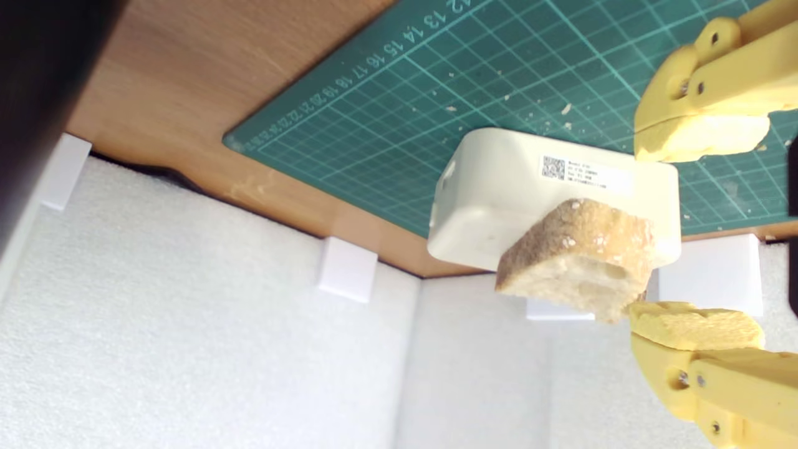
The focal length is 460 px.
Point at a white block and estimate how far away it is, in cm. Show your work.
Location: (347, 260)
Opposite edges: (342, 296), (352, 244)
Size in the image = √((352 - 342)² + (296 - 244)²) = 53 px
Actual size ≈ 6.9 cm
Depth = focal length × actual size / size in the image = 460 × 6.9 / 53 = 59.9 cm
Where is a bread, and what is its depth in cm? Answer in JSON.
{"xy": [555, 257], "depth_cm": 25.0}
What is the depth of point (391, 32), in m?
0.24
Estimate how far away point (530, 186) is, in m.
0.29
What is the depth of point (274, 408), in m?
0.53
